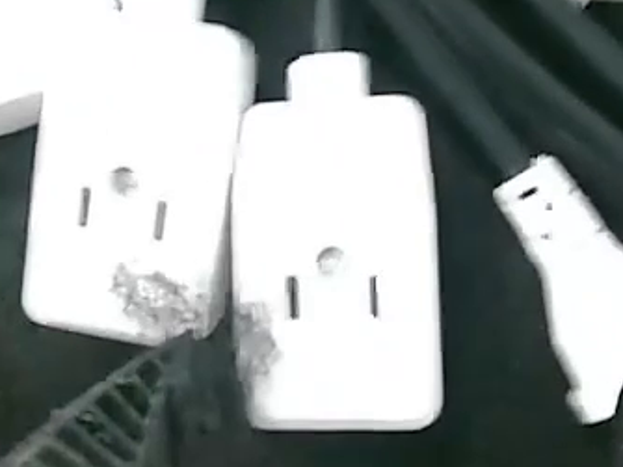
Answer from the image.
How far off is the white outlet socket near x=330, y=263 from whoever took this picture?

12.3 centimetres

How far off is pixel x=84, y=447 from whoever took this picture?

10.0 centimetres

How far off is pixel x=536, y=408 from whoever took this picture?

13.7 centimetres

How far off is pixel x=471, y=343 from whoever took this picture?

13.9 centimetres

How far off is pixel x=395, y=58 from whoever took this picture?

14.1 centimetres

How far off is pixel x=170, y=335 from whoever took this picture?

12.4 centimetres

Distance of pixel x=443, y=194 from the lens?

14.0 centimetres

